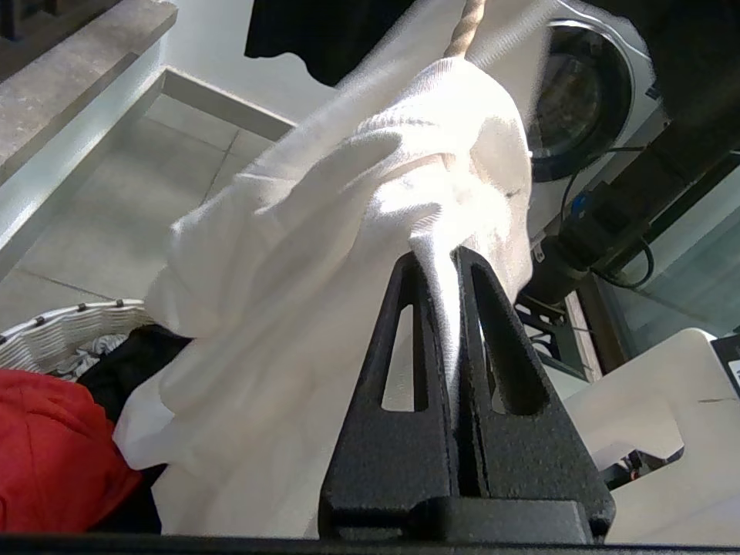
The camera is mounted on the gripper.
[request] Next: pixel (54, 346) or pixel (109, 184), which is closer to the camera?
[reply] pixel (54, 346)
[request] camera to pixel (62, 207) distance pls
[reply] ~105.4cm
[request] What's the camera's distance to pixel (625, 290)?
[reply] ~168.4cm
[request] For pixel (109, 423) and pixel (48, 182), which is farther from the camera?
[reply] pixel (48, 182)
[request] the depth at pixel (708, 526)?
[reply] ~35.3cm
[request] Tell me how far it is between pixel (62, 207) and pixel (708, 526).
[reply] ~117.2cm
